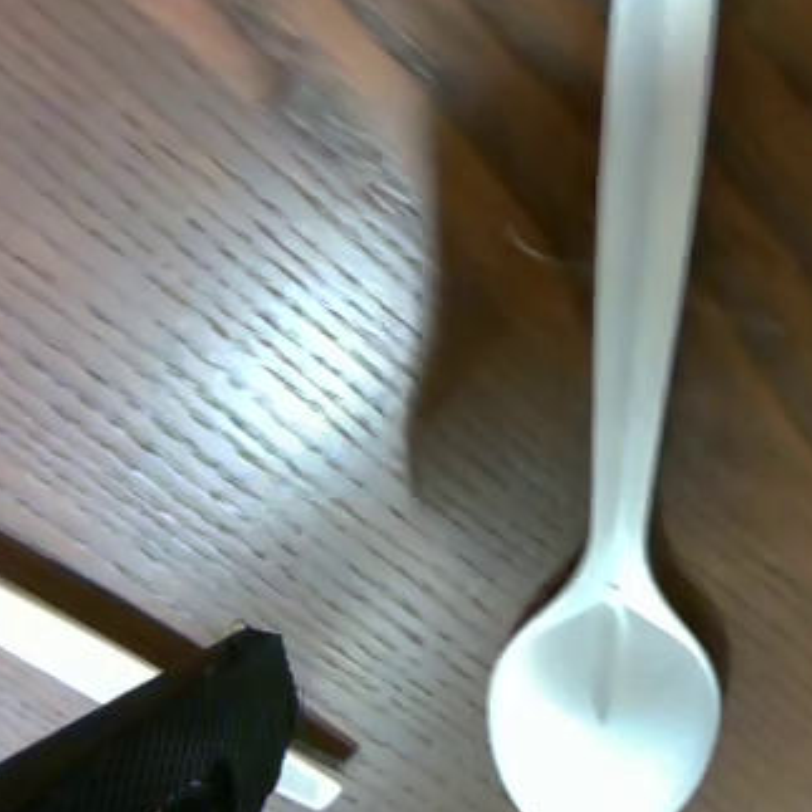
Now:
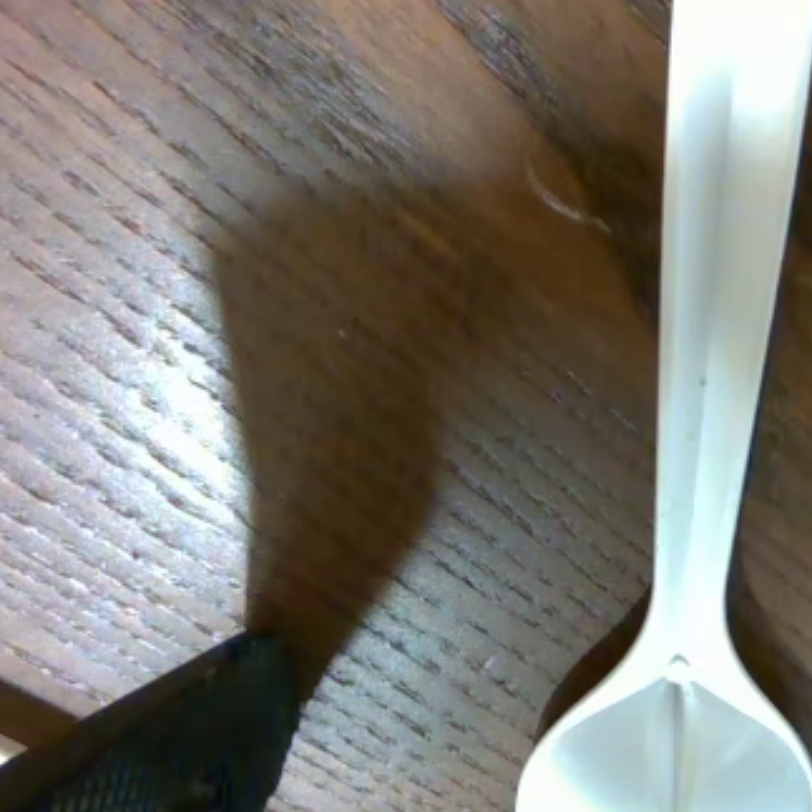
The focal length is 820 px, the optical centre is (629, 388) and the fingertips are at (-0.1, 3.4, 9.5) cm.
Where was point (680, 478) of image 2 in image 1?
[612, 445]
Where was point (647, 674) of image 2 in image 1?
[588, 598]
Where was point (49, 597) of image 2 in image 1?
[146, 525]
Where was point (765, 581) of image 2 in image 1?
[679, 531]
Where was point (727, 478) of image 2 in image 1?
[647, 442]
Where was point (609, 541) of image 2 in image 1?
[562, 494]
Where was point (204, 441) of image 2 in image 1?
[271, 411]
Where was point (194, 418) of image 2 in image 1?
[266, 394]
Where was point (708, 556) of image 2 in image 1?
[632, 503]
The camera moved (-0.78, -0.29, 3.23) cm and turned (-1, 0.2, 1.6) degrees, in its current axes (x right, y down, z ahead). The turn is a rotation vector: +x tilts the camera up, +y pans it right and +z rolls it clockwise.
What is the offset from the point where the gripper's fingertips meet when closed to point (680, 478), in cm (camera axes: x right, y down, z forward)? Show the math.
Same point in image 1: (612, 445)
Lens distortion: small
Corrected for the turn = (612, 445) rotated by (1, -0.2, -1.6) degrees = (611, 431)
Parallax in x = 611 - 680 = -69 px
Pixels from centre = 611 - 629 = -18 px
Depth = (focal length * move right - pixels from centre * move ahead) / parallax = (820 * (-0.78) - (-18) * 3.23) / (-69) = (-639.6 - (-58.14)) / (-69) = -581.46 / (-69) = 8.4 cm
Right of the camera = (x - centre x) * depth / focal length = (680 - 629) * 8.4 / 820 = 0.5 cm
Down from the camera = (y - centre y) * depth / focal length = (478 - 388) * 8.4 / 820 = 0.9 cm
From the fingertips = (right, down, depth) - fingertips = (0.5, 0.9, 8.4) - (-0.1, 3.4, 9.5) = (0.6, -2.5, -1.1) cm
Between the fingers? no
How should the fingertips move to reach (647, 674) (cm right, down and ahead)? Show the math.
Same point in image 1: (588, 598)
Lens distortion: small
Corrected for the turn = (588, 598) rotated by (1, -0.2, -1.6) degrees = (591, 584)
Parallax in y = 584 - 674 = -90 px
Pixels from centre = 584 - 388 = 196 px
Depth = (focal length * move down - pixels from centre * move ahead) / parallax = (820 * (-0.29) - 196 * 3.23) / (-90) = (-237.8 - 633.08) / (-90) = -870.88 / (-90) = 9.7 cm
Right of the camera = (x - centre x) * depth / focal length = (647 - 629) * 9.7 / 820 = 0.2 cm
Down from the camera = (y - centre y) * depth / focal length = (674 - 388) * 9.7 / 820 = 3.4 cm
From the fingertips = (right, down, depth) - fingertips = (0.2, 3.4, 9.7) - (-0.1, 3.4, 9.5) = (0.3, 0.0, 0.2) cm
Between the fingers? yes
